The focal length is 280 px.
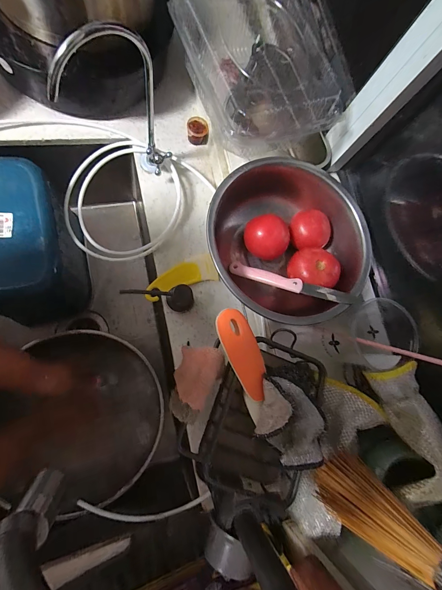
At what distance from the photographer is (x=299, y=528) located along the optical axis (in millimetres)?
379

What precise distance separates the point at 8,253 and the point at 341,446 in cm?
54.9

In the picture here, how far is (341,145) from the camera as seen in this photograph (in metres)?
0.427

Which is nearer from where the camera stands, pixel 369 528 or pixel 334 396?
pixel 369 528

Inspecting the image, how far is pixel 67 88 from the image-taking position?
1.477ft

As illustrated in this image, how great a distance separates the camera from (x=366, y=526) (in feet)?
0.906

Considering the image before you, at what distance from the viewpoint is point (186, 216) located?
1.670 feet

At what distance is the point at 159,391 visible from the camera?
1.861 ft

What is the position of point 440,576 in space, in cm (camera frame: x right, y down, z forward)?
(17.8, 22.8, 22.5)

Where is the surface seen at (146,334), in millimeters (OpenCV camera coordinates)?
(-179, 94, 663)

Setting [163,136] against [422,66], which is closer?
[422,66]

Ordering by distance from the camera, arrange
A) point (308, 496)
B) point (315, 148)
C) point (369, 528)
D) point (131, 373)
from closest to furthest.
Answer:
point (369, 528) < point (308, 496) < point (315, 148) < point (131, 373)

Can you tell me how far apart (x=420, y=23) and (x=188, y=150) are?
1.203ft

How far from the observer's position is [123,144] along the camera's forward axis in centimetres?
51.0

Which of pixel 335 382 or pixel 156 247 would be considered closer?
pixel 335 382

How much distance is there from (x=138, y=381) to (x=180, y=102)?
581 mm

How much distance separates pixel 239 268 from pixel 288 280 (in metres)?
0.077

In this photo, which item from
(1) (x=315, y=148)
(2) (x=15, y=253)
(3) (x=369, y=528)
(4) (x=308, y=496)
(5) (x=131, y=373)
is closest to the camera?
(3) (x=369, y=528)

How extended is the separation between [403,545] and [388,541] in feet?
0.043

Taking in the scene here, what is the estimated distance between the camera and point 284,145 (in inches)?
16.42

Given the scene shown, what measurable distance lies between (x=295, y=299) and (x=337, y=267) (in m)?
0.081

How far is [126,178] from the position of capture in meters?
0.629

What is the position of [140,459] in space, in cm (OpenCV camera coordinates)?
(-15.0, 30.6, 51.9)
